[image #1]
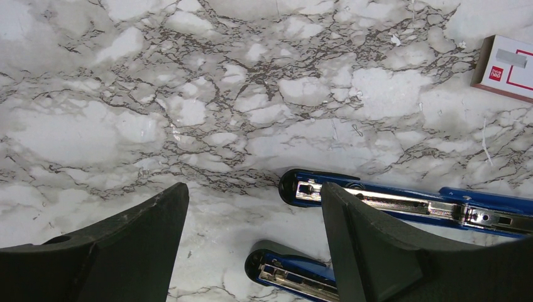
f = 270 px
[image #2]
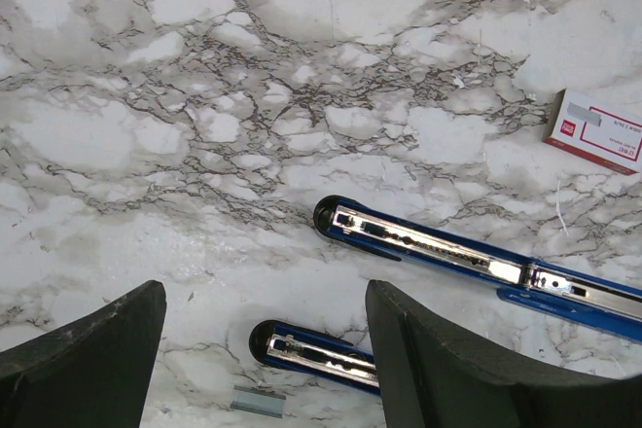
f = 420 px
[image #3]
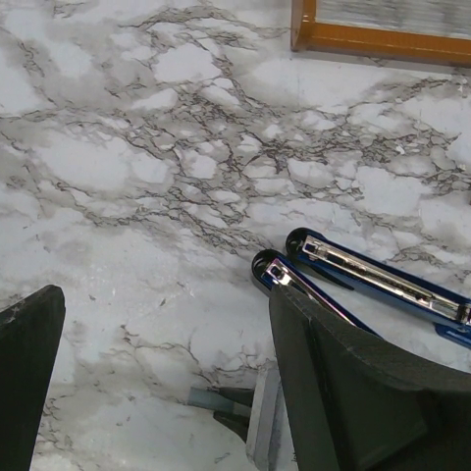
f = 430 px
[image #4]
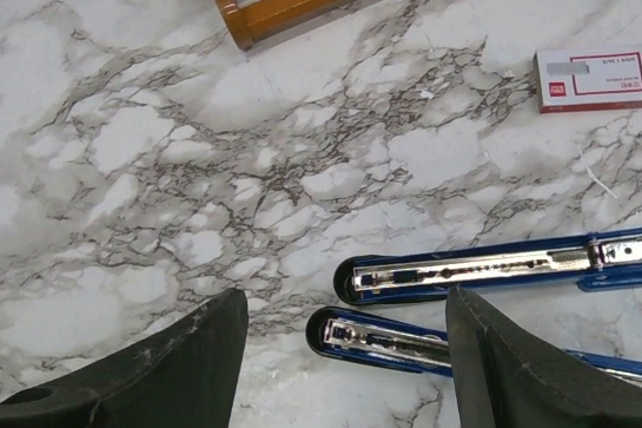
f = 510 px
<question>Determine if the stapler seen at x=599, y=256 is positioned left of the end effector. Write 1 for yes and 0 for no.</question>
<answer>0</answer>
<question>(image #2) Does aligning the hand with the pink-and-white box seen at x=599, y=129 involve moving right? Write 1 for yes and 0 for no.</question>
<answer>1</answer>
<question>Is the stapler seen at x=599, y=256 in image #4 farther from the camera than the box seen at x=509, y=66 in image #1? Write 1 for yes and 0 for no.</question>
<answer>1</answer>
